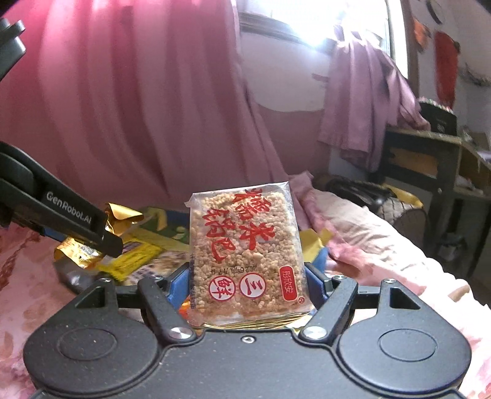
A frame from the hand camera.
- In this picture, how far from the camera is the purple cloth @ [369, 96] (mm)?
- 621mm.
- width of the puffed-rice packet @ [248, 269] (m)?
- 0.066m.
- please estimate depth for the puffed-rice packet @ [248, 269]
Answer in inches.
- 5.0in.
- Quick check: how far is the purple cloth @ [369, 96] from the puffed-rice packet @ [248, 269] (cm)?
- 76.4cm.
